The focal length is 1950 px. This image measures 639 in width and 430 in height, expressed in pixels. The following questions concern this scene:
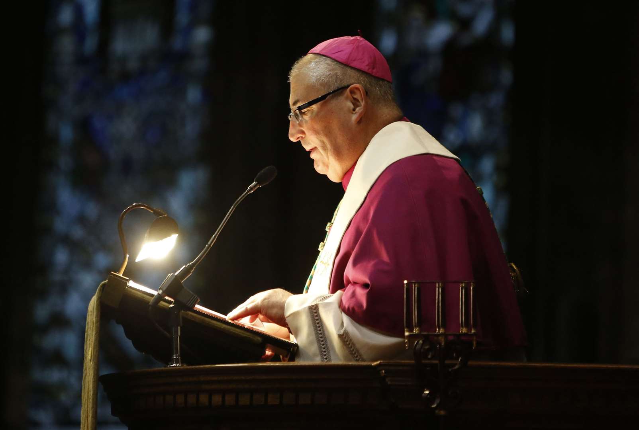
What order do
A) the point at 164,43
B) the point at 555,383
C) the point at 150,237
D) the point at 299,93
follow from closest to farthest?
the point at 555,383, the point at 150,237, the point at 299,93, the point at 164,43

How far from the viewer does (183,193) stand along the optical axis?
13.7m

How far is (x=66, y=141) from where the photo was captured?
46.9 feet

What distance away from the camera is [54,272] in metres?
13.8

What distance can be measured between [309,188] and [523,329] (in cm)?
666

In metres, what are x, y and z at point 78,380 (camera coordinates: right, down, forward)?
(-1.65, 1.13, 13.28)

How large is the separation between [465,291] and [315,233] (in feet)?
27.6

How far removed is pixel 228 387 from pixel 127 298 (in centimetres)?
111

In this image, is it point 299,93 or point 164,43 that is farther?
point 164,43

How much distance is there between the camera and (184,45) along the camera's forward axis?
14.2 metres

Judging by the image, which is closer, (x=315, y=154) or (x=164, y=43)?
(x=315, y=154)

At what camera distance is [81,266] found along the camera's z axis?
13.7 m

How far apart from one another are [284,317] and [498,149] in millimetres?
6956

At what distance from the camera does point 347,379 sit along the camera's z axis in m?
4.67

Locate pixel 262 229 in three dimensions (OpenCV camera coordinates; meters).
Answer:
(-0.38, 0.10, 12.88)

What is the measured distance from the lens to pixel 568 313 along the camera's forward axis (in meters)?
11.9

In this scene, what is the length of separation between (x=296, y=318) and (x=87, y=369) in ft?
2.46

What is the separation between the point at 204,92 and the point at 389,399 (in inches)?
373

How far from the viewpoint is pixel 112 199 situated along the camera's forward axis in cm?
1382

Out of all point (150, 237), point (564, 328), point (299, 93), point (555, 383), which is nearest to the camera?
point (555, 383)

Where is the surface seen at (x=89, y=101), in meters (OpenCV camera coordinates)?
(-1.69, -0.83, 14.29)

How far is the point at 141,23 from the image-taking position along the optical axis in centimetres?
1441

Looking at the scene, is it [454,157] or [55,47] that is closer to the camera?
[454,157]
